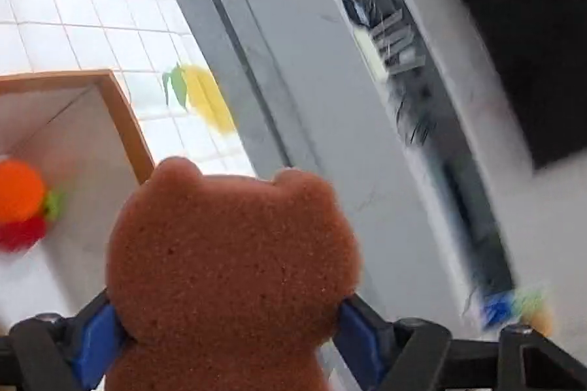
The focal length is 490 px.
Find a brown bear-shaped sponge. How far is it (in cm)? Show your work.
Pixel: (230, 276)
Endpoints: (109, 296), (342, 300)
Size in the image = sqrt((342 - 109)^2 + (300 - 296)^2) = 233 px
Physical size: about 6.1 cm
Distance from the camera = focal length * physical size / size in the image = 490 * 6.1 / 233 = 12.8 cm
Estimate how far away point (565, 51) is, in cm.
129.8
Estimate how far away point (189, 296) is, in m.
0.123
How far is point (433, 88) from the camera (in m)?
1.662
